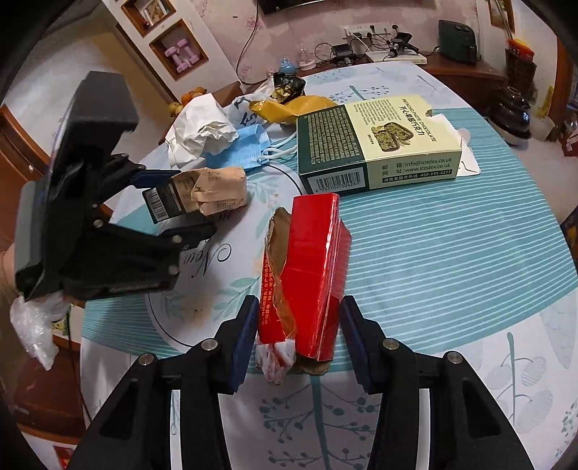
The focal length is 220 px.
Looking at the black wrapper @ 287,85 and the teal-striped cloth @ 452,246, the camera sits closer to the teal-striped cloth.
Depth-wise, the surface at 144,124 exceeds the torn red box @ 307,268 by 1701mm.
The green-and-cream chocolate box @ 376,145 and the black wrapper @ 287,85 sit about 169mm from each other.
Comparing how far the green-and-cream chocolate box @ 376,145 and the surface at 271,114 are from the camera, the farther is the surface at 271,114.
